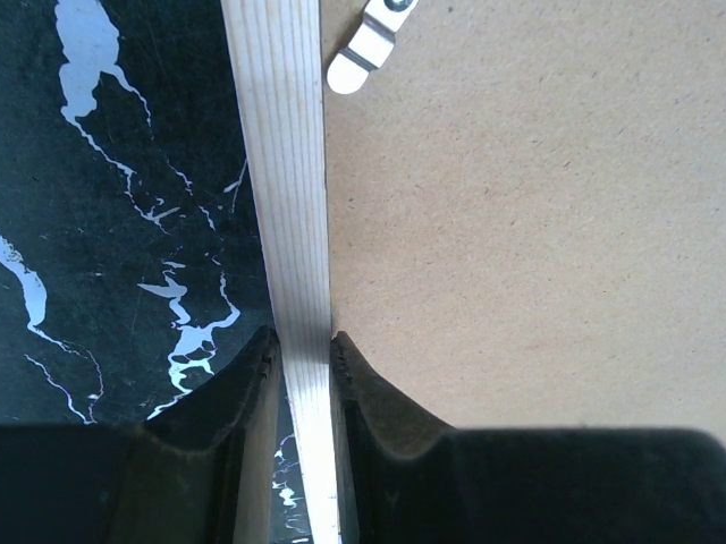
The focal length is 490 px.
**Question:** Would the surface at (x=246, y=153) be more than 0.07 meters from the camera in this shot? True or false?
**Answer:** True

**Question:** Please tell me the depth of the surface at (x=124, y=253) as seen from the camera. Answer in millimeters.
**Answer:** 125 millimeters

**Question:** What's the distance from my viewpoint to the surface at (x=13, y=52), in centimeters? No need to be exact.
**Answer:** 8 centimeters

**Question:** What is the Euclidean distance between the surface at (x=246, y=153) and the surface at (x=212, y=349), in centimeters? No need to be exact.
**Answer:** 9 centimeters

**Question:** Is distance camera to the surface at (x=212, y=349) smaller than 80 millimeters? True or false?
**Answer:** False

